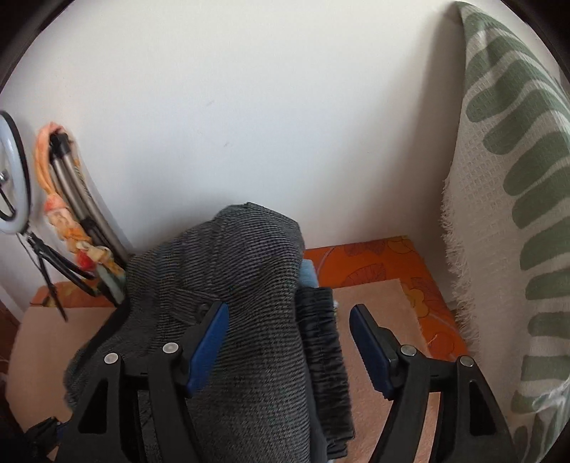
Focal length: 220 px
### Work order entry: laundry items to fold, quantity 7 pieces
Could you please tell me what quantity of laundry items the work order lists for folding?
The work order lists 7 pieces to fold.

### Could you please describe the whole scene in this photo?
A crumpled dark grey piece of fabric lies in front of a plain white wall, with black gripper fingers reaching in from the bottom edge. Beneath and behind it are a beige surface and an orange patterned cover. A white and green striped cloth hangs on the right, and some cables and a ring-shaped object are on the left.

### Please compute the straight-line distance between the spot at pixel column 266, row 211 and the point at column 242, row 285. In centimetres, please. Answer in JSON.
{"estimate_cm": 7.8}

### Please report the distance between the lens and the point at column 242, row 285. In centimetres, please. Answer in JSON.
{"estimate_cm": 14.9}

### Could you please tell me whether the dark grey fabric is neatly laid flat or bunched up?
The dark grey fabric is bunched up.

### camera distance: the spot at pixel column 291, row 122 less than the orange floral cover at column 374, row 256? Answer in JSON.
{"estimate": true}

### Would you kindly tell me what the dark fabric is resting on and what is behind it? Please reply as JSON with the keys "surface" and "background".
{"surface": "beige covering with an orange patterned cover", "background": "plain white wall"}

